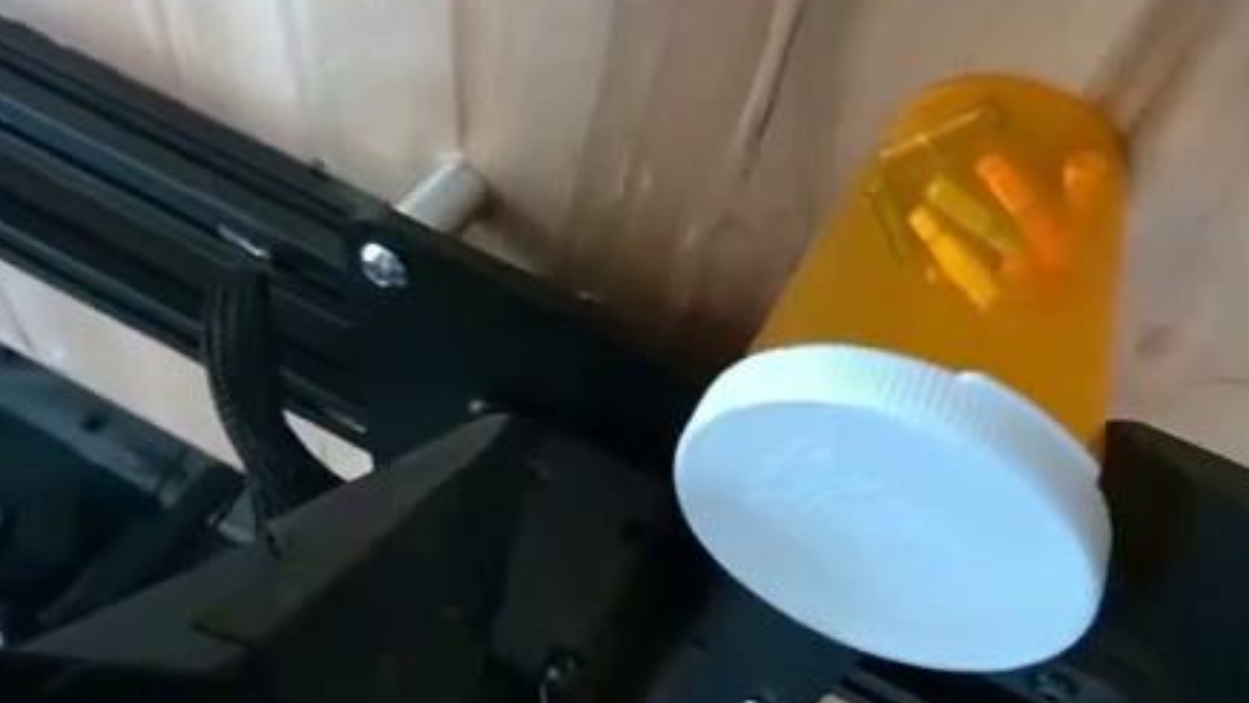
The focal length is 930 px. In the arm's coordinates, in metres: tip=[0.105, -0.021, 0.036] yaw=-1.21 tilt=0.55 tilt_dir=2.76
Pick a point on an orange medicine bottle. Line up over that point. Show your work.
Orange medicine bottle: pixel (888, 472)
Where the gripper would land: (957, 169)
Gap right in the picture ~ 0.008 m, after correcting for the viewing angle (in raw pixels, the point is left of the landing spot)
Gap up in the picture ~ 0.014 m, after correcting for the viewing angle (in raw pixels, the point is below the landing spot)
Picture right, in the arm's axes = (cos(yaw), sin(yaw)) = (cos(-1.21), sin(-1.21)) = (0.353, -0.936)
Picture up, in the arm's axes = (-sin(yaw), cos(yaw)) = (0.936, 0.353)
Move = gap right * picture right + gap up * picture up = 0.008 * (0.353, -0.936) + 0.014 * (0.936, 0.353) = (0.016, -0.003) m
Goal = tip + move = (0.105, -0.021) + (0.016, -0.003) = (0.121, -0.024) m
Distance to move = sqrt(0.016**2 + (-0.003)**2) = 0.016 m
Lined up before the move (within 0.02 m)? 0.016 < 0.02, so yes
